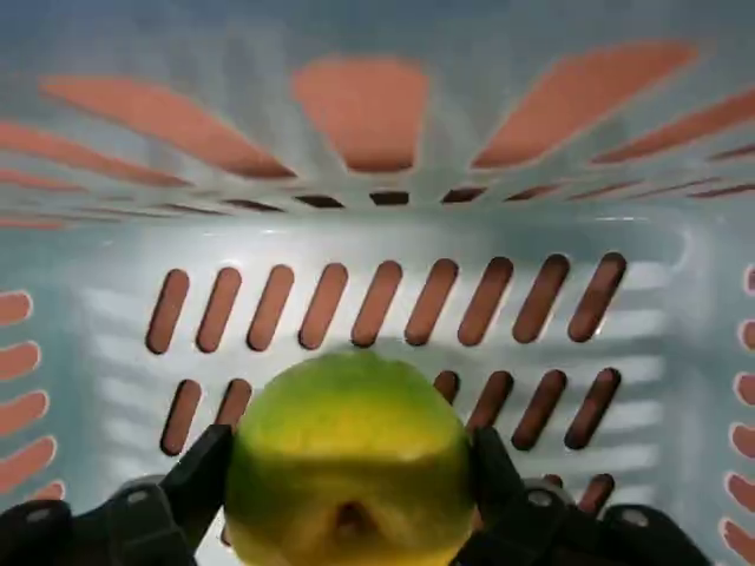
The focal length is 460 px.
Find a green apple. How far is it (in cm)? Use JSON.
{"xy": [348, 414], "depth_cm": 12.6}
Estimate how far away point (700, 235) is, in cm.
16.9
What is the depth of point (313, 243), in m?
0.18
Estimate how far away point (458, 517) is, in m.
0.12
